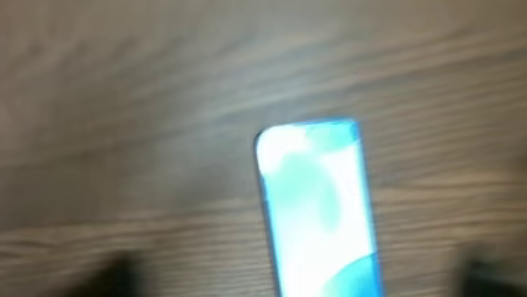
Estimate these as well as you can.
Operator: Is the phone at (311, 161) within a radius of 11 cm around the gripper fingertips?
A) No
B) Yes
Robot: A
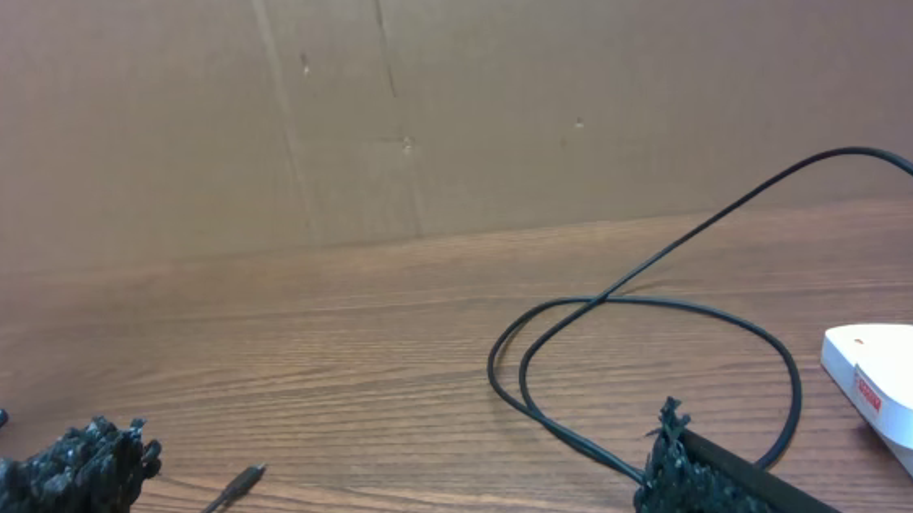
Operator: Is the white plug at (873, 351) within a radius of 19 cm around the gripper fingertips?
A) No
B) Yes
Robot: A
